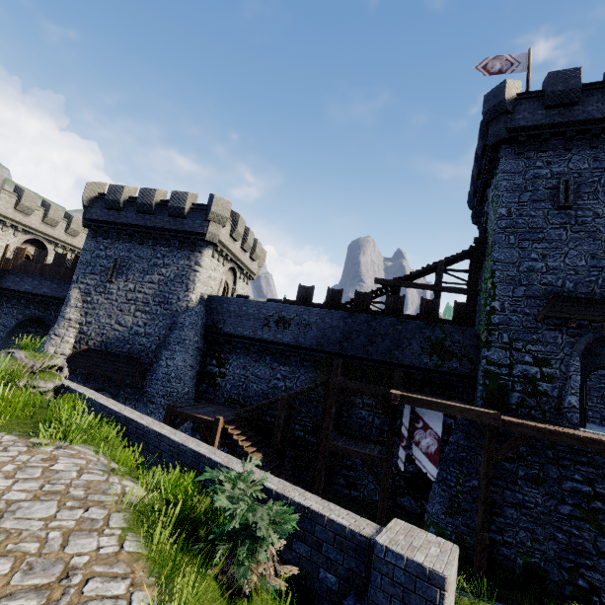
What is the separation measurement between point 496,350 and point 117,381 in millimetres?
21553

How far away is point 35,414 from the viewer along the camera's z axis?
303 inches

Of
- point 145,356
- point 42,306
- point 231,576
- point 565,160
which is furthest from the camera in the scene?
point 42,306

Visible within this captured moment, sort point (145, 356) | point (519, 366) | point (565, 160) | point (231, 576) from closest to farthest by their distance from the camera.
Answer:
point (231, 576) → point (519, 366) → point (565, 160) → point (145, 356)

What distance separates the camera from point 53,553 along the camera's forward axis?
3322 millimetres

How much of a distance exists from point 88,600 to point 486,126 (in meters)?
24.9

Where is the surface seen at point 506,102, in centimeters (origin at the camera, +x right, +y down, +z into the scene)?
(1067, -1047, 1633)

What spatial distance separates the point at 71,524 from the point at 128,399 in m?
19.4

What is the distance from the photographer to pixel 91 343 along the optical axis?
864 inches

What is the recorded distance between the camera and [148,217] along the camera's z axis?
22.7 metres

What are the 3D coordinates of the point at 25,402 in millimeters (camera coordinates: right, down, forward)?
(-6721, 2415, 7710)

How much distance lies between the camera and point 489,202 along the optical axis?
64.1ft

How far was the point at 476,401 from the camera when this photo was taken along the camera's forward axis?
16.2 metres

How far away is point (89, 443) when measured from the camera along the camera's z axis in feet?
21.3

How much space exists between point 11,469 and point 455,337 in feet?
59.4

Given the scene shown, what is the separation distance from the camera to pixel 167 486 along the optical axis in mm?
5480

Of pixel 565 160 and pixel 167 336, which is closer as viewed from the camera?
pixel 565 160

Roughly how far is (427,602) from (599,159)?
65.0 feet

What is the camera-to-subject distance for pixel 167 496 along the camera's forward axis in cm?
548

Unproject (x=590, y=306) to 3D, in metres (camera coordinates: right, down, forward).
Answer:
(12.51, 0.17, 13.67)

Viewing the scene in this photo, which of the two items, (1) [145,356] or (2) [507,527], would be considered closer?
(2) [507,527]

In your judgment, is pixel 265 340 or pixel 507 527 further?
pixel 265 340

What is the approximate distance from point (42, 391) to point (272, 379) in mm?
12398
